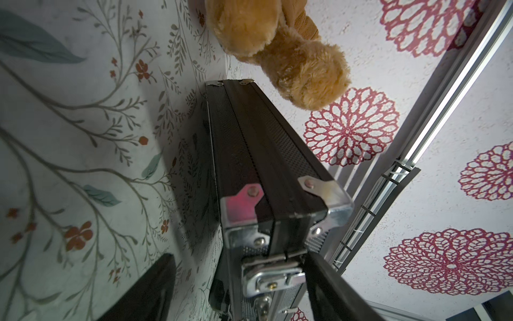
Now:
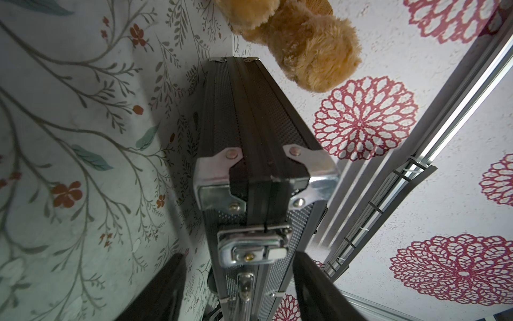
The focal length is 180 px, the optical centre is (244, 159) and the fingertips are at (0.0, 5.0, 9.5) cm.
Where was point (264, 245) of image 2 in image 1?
[286, 273]
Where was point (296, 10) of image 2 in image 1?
[288, 36]
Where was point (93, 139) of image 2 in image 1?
[103, 176]
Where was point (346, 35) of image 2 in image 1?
[336, 60]
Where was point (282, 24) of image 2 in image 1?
[275, 48]
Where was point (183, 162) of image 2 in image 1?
[184, 184]
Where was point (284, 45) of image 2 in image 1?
[278, 68]
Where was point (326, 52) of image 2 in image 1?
[319, 75]
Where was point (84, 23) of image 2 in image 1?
[94, 66]
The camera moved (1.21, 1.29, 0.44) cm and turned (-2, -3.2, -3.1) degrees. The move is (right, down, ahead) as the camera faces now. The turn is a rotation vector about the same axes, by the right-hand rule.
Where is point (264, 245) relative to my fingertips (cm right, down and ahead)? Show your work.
Same point in image 1: (286, 273)
Lens distortion: small, but non-square pixels can throw off triangulation
Depth by eye ≈ 8.9 cm
Right of the camera ≈ 1.0 cm
Down from the camera ≈ 4.0 cm
From the fingertips = (right, down, depth) − fingertips = (1.0, 4.0, 8.9) − (0.0, 5.0, 9.5) = (1.0, -1.0, -0.6) cm
If I closed now, would that point be between the fingertips? maybe
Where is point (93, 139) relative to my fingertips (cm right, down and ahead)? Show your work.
Same point in image 1: (103, 176)
Lens distortion: small
With the camera's turn undone = (103, 176) rotated by (2, 3.2, 3.1) degrees = (118, 162)
Disparity in x = 118 − 93 = 25 px
Pixels from centre = 118 − 244 = -126 px
Depth = (focal length × move right − pixels from centre × move ahead) / disparity = (180 × 1.21 − (-126) × 0.44) / 25 = (217.8 − (-55.44)) / 25 = 273.24 / 25 = 10.9 cm
Right of the camera = (x − centre x) × depth / focal length = (93 − 244) × 10.9 / 180 = -9.1 cm
Down from the camera = (y − centre y) × depth / focal length = (139 − 159) × 10.9 / 180 = -1.2 cm
From the fingertips = (right, down, depth) − fingertips = (-9.1, -1.2, 10.9) − (0.0, 5.0, 9.5) = (-9.1, -6.2, 1.4) cm
If I closed now, would that point be between the fingertips? no
